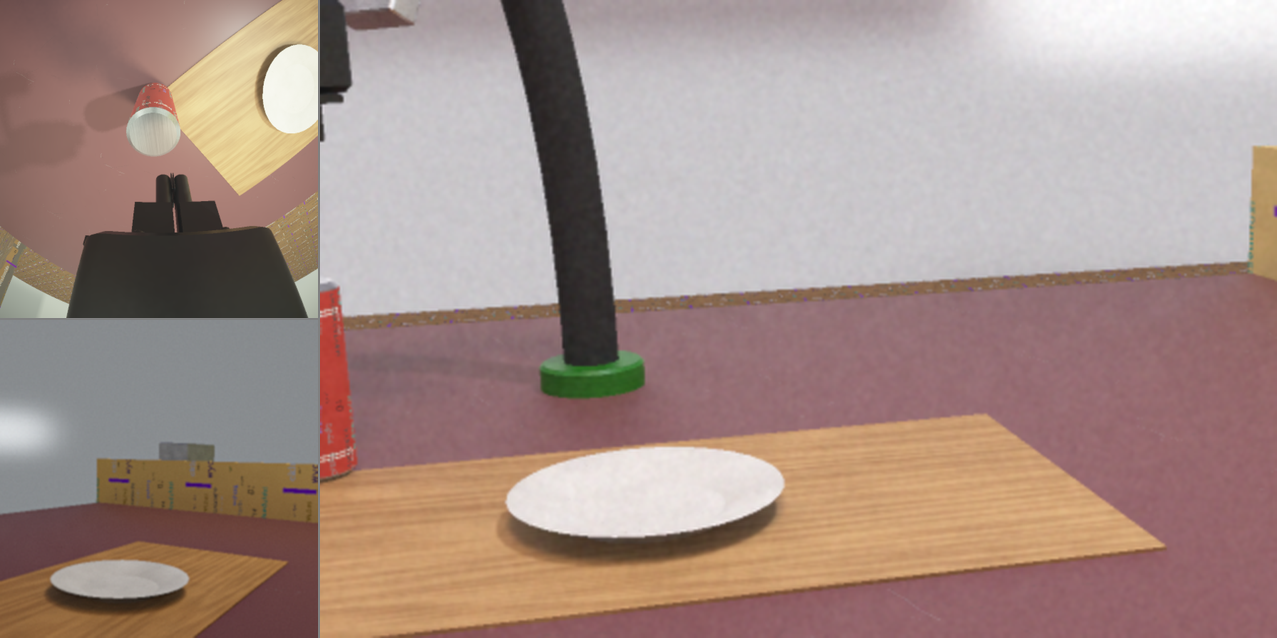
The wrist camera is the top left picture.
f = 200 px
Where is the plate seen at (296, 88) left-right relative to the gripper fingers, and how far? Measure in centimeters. right 24.3cm
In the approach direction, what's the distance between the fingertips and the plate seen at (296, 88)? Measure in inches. 7.7in
